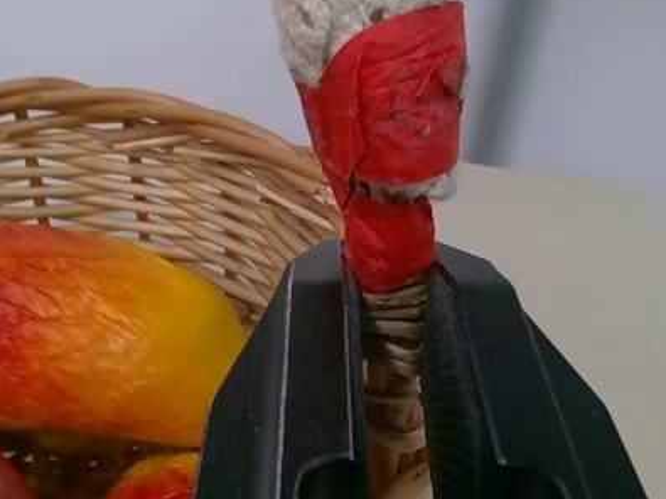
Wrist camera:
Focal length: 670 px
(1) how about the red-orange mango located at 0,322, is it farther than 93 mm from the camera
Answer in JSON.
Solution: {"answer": true}
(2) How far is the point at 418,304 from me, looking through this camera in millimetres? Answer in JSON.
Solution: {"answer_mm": 83}
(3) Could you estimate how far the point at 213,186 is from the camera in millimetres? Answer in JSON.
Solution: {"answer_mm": 197}
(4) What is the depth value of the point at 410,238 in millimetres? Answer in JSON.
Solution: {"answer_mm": 76}
